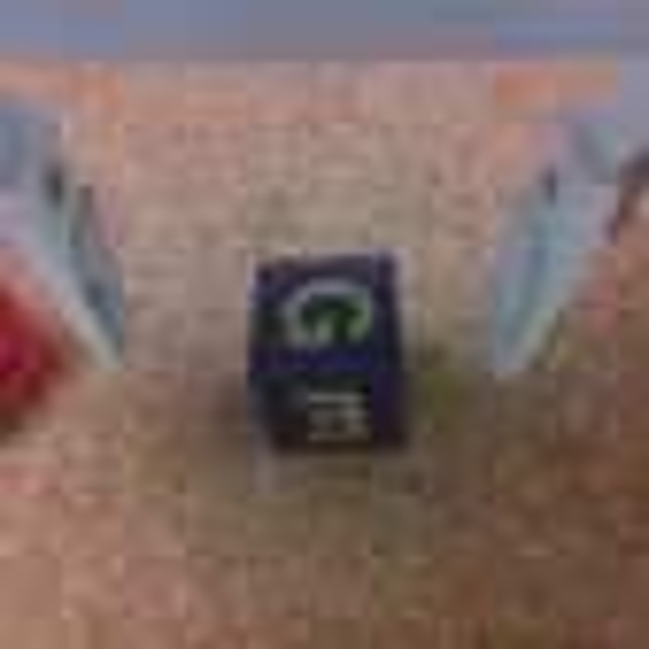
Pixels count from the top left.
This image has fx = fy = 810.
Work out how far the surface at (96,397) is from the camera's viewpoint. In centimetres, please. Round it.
It's roughly 22 centimetres from the lens.
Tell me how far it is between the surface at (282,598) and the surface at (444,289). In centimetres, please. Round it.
About 9 centimetres, straight-line.
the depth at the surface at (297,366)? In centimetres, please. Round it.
Its depth is about 17 centimetres.
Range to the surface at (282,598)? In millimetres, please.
Close to 183 millimetres.
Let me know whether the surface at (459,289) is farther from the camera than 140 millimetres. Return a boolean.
True
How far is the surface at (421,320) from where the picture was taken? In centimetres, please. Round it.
Maybe 22 centimetres.
